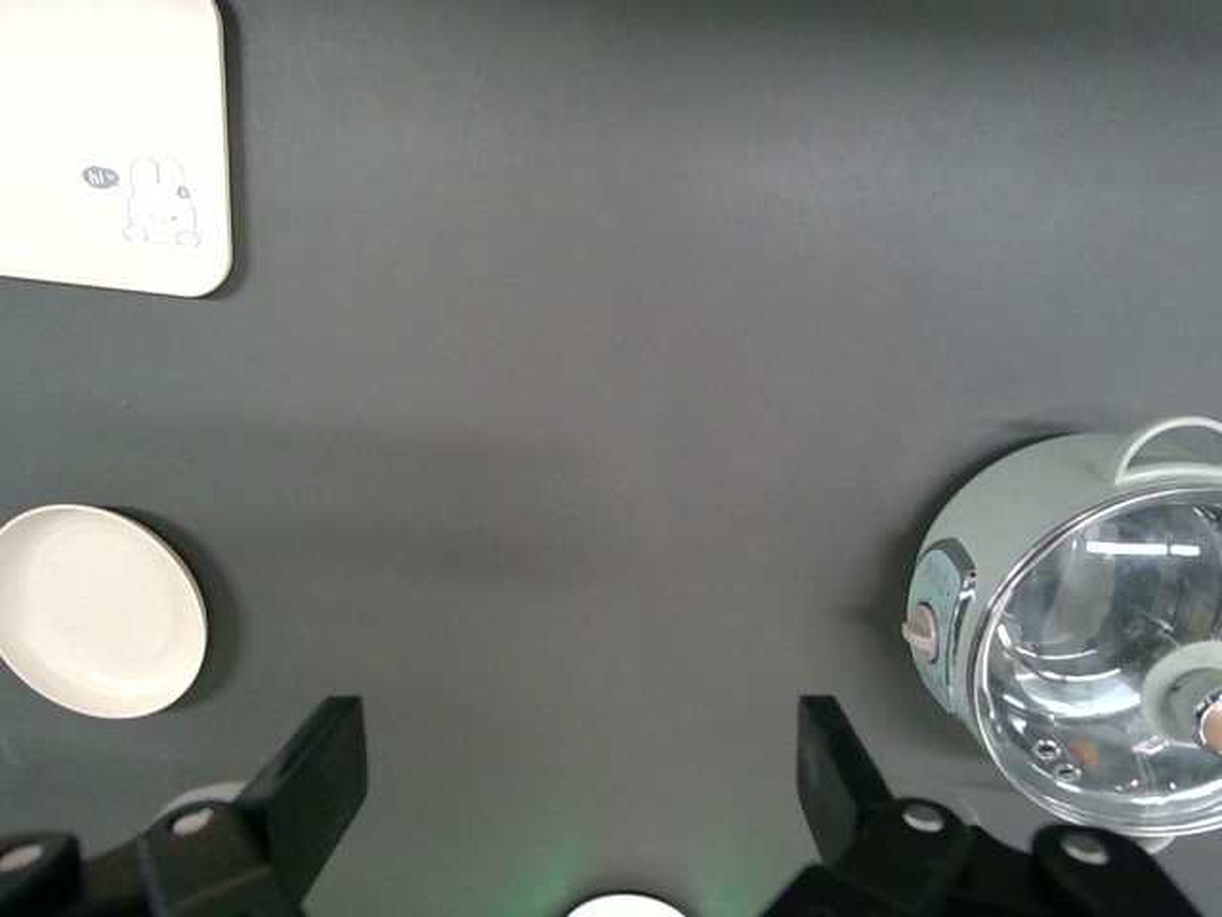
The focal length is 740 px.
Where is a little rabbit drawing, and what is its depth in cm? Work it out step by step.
Location: (159, 209)
Opposite edges: (161, 243), (168, 160)
Apparent span = √((168 − 161)² + (243 − 160)²) = 83 px
Actual span ≈ 6.1 cm
Distance from the camera = focal length × actual span / apparent span = 740 × 6.1 / 83 = 54.4 cm
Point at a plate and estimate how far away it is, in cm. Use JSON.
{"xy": [104, 625], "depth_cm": 64.9}
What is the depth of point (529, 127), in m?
0.516
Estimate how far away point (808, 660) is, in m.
0.614
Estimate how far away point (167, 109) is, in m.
0.529
